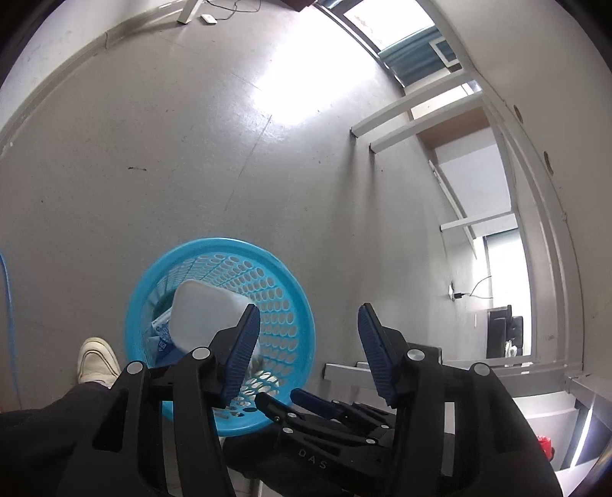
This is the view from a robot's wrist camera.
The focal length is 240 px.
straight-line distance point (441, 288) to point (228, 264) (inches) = 63.9
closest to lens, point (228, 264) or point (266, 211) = point (228, 264)
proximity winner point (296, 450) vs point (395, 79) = point (296, 450)
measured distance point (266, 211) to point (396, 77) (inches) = 117.2
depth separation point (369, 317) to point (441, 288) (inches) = 55.6
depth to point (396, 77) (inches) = 89.3
